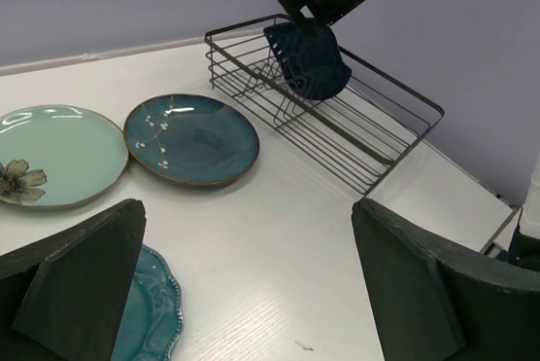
Ignore everything else; how wide is the navy plate near (192, 139) in mm? Use a full sentence. For the navy plate near (192, 139), the width is 210 millimeters.
How far off is the pale mint plate near (48, 156) from the teal scalloped plate near (151, 327) in mm? Use a full sentence. A string stretched from the teal scalloped plate near (151, 327) to the pale mint plate near (48, 156) would measure 286 millimeters.
distance from camera to the navy plate near (192, 139) in mm? Use a full sentence. From where the picture was taken, the navy plate near (192, 139) is about 622 millimeters away.
Tell me: the rack near (382, 126) or the brown flower near (11, 185), which is nearer the camera? Use a full sentence. Of the rack near (382, 126) and the brown flower near (11, 185), the lower depth value goes to the brown flower.
